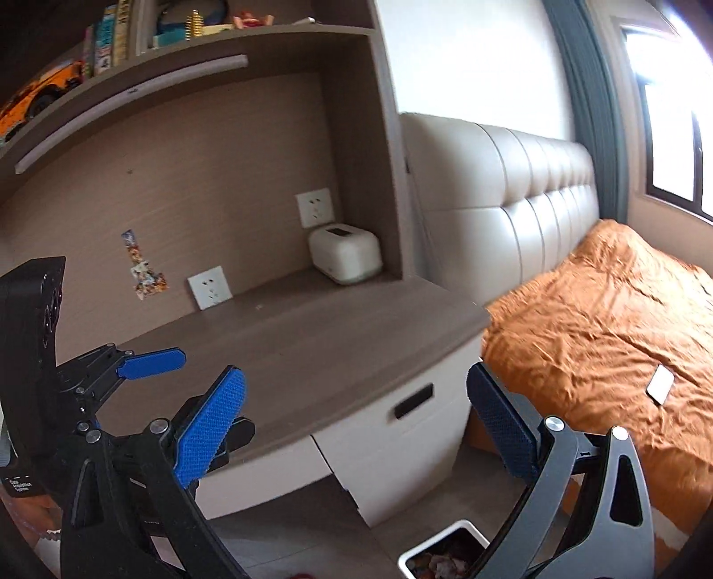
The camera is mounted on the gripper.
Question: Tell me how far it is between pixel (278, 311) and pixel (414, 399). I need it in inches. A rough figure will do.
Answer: 12 inches

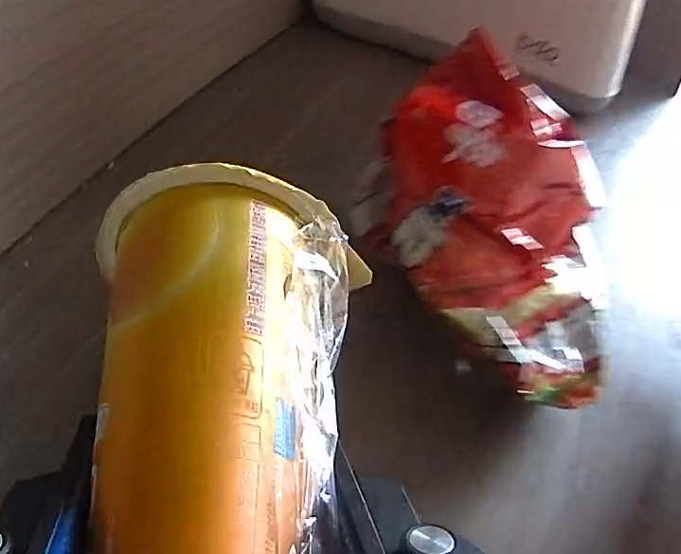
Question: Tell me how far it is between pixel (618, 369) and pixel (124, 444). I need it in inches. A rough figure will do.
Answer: 6 inches

